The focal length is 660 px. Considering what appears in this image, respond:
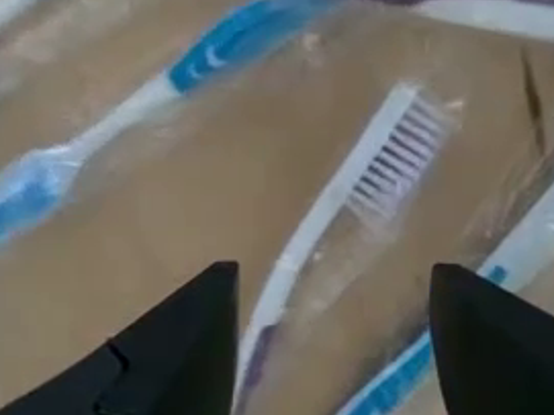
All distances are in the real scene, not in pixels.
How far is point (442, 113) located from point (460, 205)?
0.87 inches

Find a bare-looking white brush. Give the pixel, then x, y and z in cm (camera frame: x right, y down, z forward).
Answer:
(326, 211), at (1.1, 0.1, 15.4)

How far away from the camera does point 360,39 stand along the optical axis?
146 mm

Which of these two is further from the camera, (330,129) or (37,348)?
(37,348)

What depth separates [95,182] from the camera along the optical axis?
0.532ft

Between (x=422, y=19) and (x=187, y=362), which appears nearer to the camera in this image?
(x=187, y=362)

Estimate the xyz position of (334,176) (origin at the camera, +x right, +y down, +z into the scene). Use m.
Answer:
(0.013, -0.007, 0.152)

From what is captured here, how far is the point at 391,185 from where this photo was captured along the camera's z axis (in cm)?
15.1

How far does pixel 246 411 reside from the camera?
17.6cm

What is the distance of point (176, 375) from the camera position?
2.68 inches

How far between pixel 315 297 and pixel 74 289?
63 mm

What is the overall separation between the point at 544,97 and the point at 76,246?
11.8 centimetres

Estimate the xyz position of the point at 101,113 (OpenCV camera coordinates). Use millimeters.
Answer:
(-42, -23, 157)

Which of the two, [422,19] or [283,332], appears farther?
[283,332]

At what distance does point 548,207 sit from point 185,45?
90 mm

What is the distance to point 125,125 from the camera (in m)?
0.157

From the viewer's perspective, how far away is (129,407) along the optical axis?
62 millimetres

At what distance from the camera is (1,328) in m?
0.179
